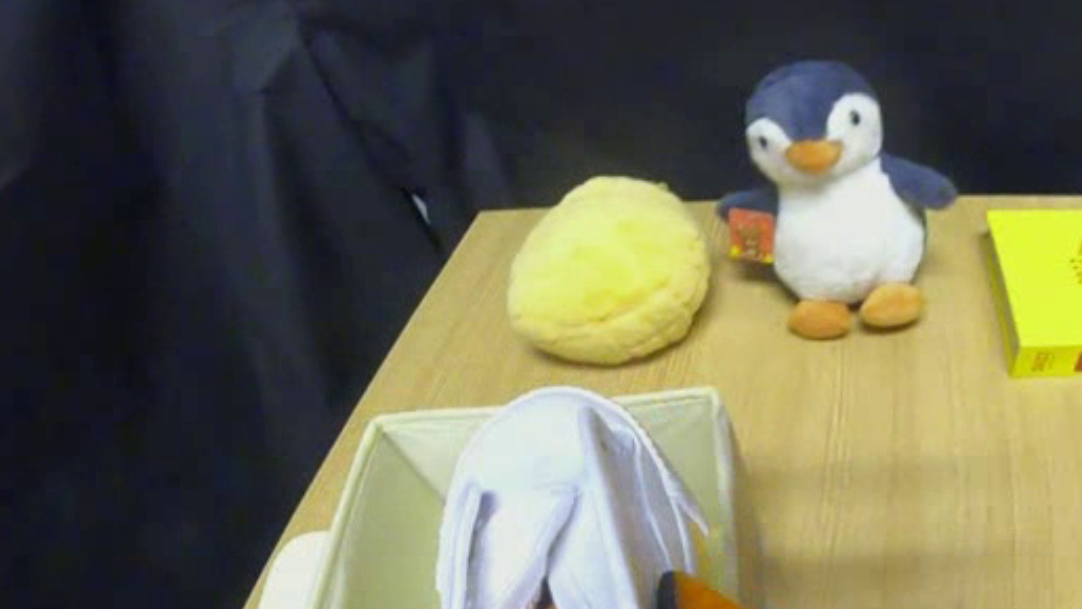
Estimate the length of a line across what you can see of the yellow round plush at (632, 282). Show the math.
True size ≈ 15.1 cm
Edge pixels: (529, 231), (695, 314)
Size in the image = √((695 − 529)² + (314 − 231)²) = 186 px
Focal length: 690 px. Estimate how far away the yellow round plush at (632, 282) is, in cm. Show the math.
Distance = focal length × true size ÷ size in the image = 690 × 15.1 ÷ 186 = 56.0 cm
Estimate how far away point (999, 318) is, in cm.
51.4
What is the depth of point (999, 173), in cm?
69.7
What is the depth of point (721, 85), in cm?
75.8
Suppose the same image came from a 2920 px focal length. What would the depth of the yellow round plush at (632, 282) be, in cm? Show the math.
Distance = focal length × true size ÷ size in the image = 2920 × 15.1 ÷ 186 = 237.1 cm
